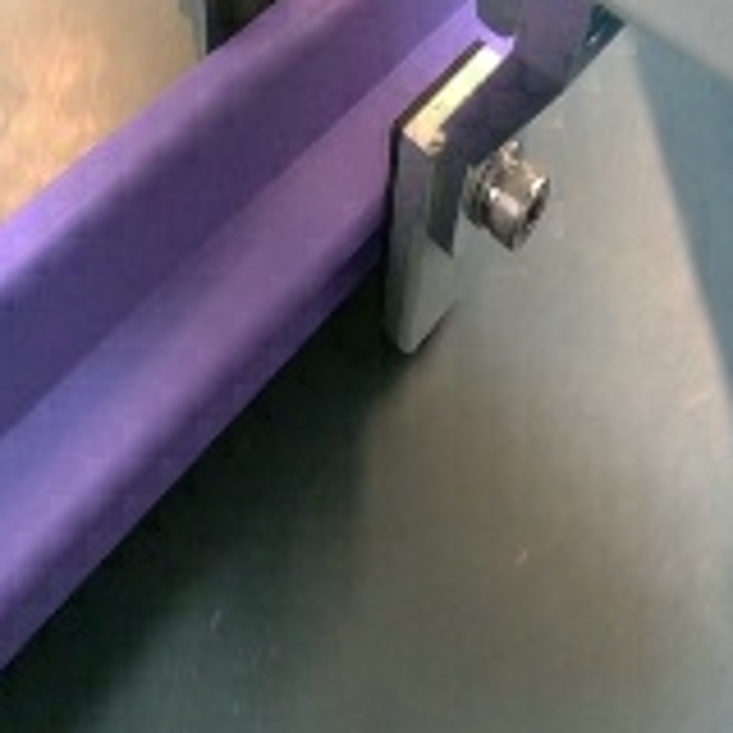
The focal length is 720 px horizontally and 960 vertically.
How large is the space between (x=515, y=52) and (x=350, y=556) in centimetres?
7.0

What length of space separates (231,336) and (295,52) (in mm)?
46

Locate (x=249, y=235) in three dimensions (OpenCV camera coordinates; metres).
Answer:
(-0.022, -0.018, 0.131)

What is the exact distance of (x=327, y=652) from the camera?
0.386ft

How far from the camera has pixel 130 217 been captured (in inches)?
4.62

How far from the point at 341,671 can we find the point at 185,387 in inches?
1.69

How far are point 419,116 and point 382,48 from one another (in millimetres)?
41

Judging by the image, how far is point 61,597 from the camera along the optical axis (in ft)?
0.36

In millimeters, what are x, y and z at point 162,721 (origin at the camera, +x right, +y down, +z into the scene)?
(-32, 42, 111)

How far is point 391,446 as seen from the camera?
0.442ft

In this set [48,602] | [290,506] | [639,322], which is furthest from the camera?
[639,322]

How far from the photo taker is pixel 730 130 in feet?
0.58

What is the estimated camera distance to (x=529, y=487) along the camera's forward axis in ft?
0.44

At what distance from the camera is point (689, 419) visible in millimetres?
142

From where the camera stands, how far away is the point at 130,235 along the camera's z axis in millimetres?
118

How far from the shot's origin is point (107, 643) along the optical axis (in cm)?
11.5

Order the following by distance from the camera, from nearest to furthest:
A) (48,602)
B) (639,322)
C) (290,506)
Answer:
(48,602) < (290,506) < (639,322)

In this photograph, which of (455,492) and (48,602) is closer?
(48,602)

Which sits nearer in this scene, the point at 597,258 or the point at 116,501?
the point at 116,501

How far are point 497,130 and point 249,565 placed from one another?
2.70 inches

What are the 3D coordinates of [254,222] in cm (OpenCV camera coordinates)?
(-2.1, -2.0, 13.2)

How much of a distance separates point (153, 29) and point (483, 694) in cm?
14.6

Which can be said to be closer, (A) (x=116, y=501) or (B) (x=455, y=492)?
(A) (x=116, y=501)
